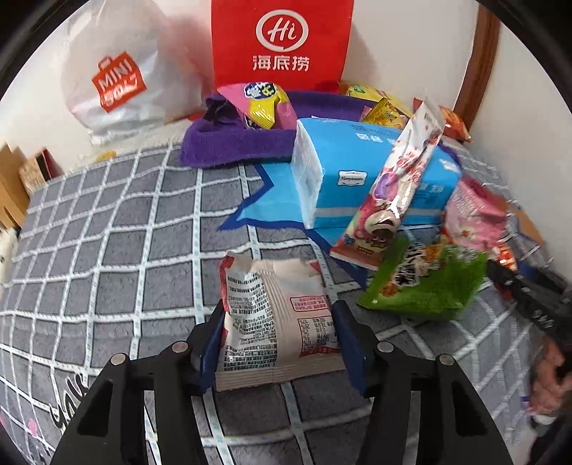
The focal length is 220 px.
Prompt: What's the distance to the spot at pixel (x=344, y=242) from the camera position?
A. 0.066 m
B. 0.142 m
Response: B.

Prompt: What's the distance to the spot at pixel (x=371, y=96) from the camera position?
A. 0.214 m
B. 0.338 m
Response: B.

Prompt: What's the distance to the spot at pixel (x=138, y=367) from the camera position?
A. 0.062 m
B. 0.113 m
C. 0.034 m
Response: A.

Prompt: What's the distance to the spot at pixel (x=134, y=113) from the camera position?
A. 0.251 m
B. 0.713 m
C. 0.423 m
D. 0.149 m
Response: A.

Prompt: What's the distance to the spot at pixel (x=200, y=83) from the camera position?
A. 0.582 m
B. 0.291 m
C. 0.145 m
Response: B.

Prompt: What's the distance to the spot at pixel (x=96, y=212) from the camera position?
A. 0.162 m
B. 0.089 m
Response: A.

